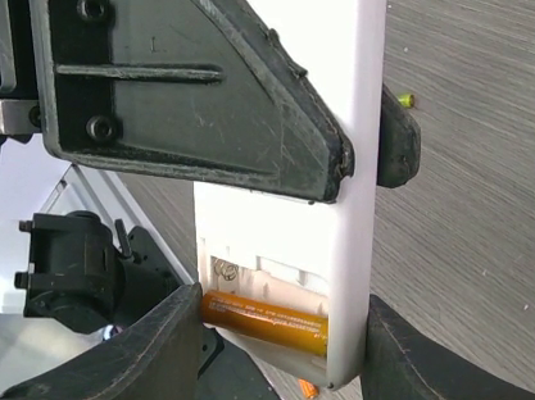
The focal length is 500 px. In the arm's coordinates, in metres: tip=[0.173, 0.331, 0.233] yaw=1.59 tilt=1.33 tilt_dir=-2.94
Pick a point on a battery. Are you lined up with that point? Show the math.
Battery: pixel (261, 314)
Spot straight below the gripper: (280, 301)
Error right in the image: about 0.011 m, ignoring height (the point only appears left of the landing spot because of the viewpoint)
Error up in the image: about -0.010 m
Image right, in the arm's axes = (cos(yaw), sin(yaw)) = (cos(1.59), sin(1.59)) = (-0.019, 1.000)
Image up, in the arm's axes = (-sin(yaw), cos(yaw)) = (-1.000, -0.019)
Move = error right * image right + error up * image up = 0.011 * (-0.019, 1.000) + (-0.010) * (-1.000, -0.019) = (0.010, 0.011) m
New position = tip + move = (0.173, 0.331) + (0.010, 0.011) = (0.183, 0.342) m
Length of the move = sqrt(0.010^2 + 0.011^2) = 0.015 m
Lined up (within 0.02 m)? 0.015 < 0.02, so yes
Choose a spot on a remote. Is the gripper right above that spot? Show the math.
Remote: pixel (358, 49)
Spot straight below the gripper: (280, 301)
Error right in the image: about 0.055 m
Error up in the image: about 0.031 m
Image right, in the arm's axes = (cos(yaw), sin(yaw)) = (cos(1.59), sin(1.59)) = (-0.019, 1.000)
Image up, in the arm's axes = (-sin(yaw), cos(yaw)) = (-1.000, -0.019)
Move = error right * image right + error up * image up = 0.055 * (-0.019, 1.000) + 0.031 * (-1.000, -0.019) = (-0.032, 0.054) m
New position = tip + move = (0.173, 0.331) + (-0.032, 0.054) = (0.141, 0.385) m
Length of the move = sqrt((-0.032)^2 + 0.054^2) = 0.063 m
Lined up (within 0.02 m)? 0.063 >= 0.02, so no
